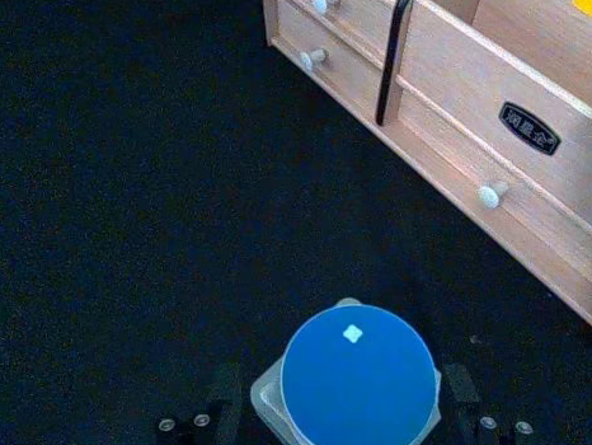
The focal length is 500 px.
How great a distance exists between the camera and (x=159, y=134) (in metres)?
0.30

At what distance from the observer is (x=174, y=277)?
0.832ft

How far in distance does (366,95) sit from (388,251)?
0.10 meters

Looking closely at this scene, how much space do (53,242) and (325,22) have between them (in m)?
0.19

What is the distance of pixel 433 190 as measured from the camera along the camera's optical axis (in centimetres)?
28.0

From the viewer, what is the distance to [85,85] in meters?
0.33

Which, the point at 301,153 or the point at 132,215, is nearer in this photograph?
the point at 132,215

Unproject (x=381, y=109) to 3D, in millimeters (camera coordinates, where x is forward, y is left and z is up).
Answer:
(287, -50, 65)

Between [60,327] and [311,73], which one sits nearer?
[60,327]

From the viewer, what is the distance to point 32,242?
26.6 cm

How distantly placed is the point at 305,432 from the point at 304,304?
0.09 m

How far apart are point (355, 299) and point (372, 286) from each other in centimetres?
1.2

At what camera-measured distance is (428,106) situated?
0.845ft

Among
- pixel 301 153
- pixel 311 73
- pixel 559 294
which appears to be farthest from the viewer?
pixel 311 73

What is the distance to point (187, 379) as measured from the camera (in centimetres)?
22.6

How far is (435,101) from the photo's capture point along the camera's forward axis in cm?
25.3

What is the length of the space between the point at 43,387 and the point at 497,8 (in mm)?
290

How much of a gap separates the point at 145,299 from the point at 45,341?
0.05m

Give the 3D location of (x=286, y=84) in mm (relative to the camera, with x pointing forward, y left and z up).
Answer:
(328, 6, 90)

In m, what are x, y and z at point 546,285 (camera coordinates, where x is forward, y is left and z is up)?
(0.246, -0.127, -0.032)

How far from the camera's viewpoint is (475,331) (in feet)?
0.77

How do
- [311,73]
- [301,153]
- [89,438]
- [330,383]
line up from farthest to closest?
1. [311,73]
2. [301,153]
3. [89,438]
4. [330,383]
